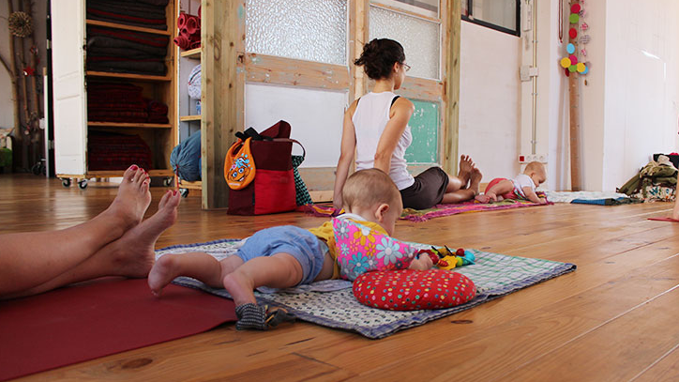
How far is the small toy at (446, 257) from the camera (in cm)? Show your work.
Edge pixels: (417, 253), (475, 261)
True size ≈ 17.1 cm
Size in the image = sqrt((475 - 417)^2 + (261 - 253)^2) = 59 px
Focal length ≈ 560 px
Distance from the camera = focal length * true size / size in the image = 560 * 17.1 / 59 = 162.3 cm
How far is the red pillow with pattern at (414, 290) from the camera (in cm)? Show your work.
Edge pixels: (352, 291), (476, 286)
True size ≈ 25.6 cm
Size in the image = sqrt((476 - 352)^2 + (291 - 286)^2) = 124 px
Distance from the camera = focal length * true size / size in the image = 560 * 25.6 / 124 = 115.6 cm
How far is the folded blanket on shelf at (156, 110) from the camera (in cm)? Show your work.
Edge pixels: (157, 100), (157, 123)
True size ≈ 21.8 cm
Size in the image = 123 - 100 = 23 px
Distance from the camera = focal length * true size / size in the image = 560 * 21.8 / 23 = 530.8 cm
